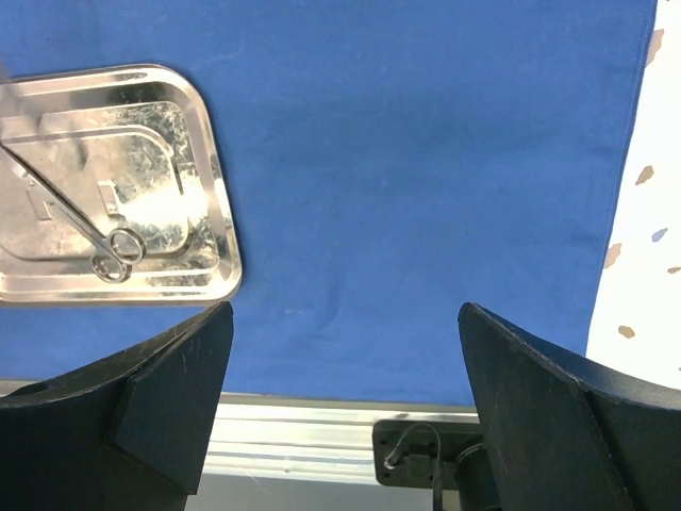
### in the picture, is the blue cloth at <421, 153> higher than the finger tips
Yes.

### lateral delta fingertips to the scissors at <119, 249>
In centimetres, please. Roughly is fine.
Left 17 cm.

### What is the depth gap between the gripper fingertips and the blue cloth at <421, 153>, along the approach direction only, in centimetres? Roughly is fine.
13 cm.

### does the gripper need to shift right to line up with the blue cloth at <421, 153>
Yes.

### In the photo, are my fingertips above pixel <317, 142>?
No.

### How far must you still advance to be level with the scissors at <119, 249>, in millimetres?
124 mm.

